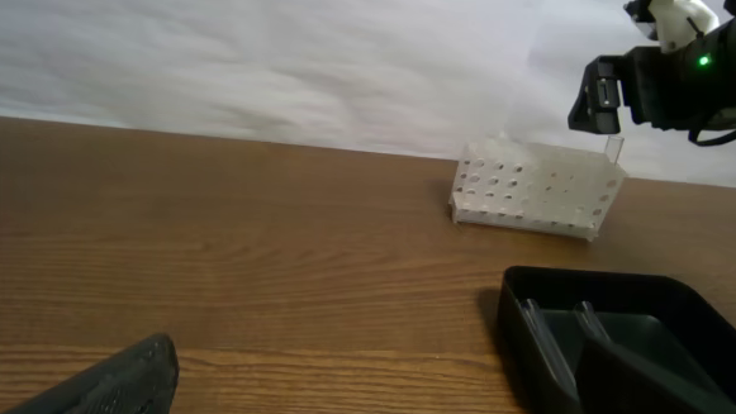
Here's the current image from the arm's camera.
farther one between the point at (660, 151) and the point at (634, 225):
The point at (660, 151)
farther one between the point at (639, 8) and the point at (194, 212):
The point at (194, 212)
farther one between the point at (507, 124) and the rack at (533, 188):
The point at (507, 124)
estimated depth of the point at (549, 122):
63.7 cm
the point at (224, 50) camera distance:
55.7 cm
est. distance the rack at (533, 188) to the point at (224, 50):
43.9 cm
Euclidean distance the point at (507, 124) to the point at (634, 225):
22.9 cm
